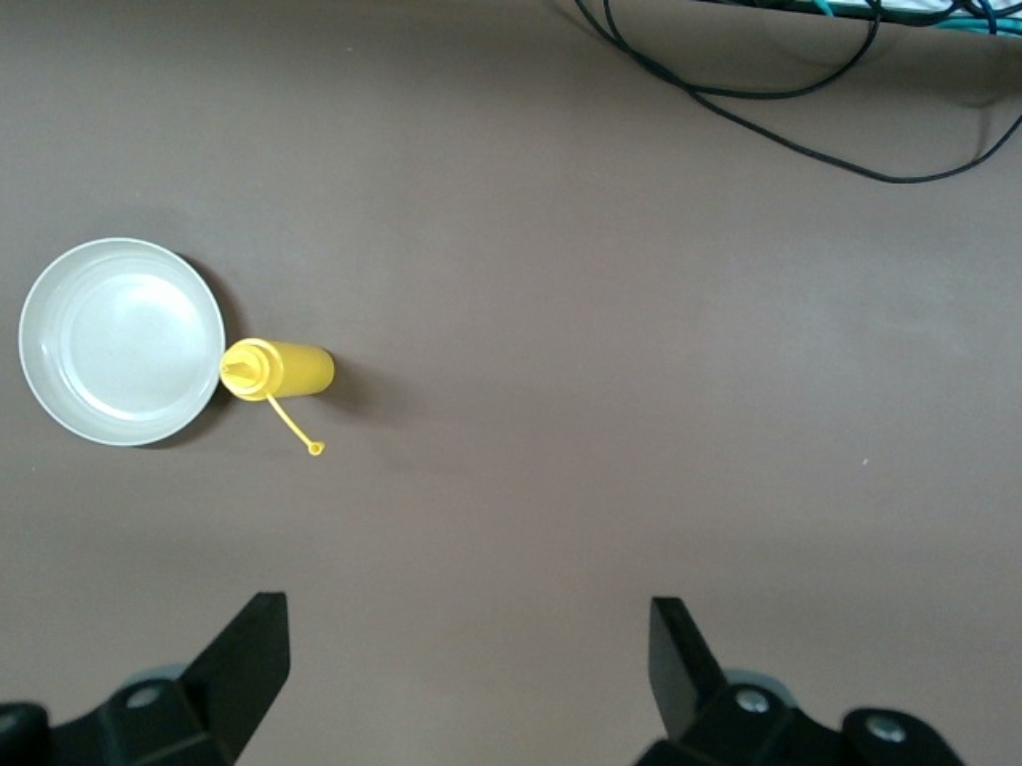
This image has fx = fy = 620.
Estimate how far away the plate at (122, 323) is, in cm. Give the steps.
Real size ≈ 19.8 cm
Edge pixels: (122, 238), (122, 444)
Size in pixels = 444 − 238 = 206 px
Distance from the camera = focal length × real size / size in pixels = 620 × 19.8 / 206 = 59.6 cm
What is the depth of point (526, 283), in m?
0.600
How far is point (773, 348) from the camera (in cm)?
59.9
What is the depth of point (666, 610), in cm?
13.9
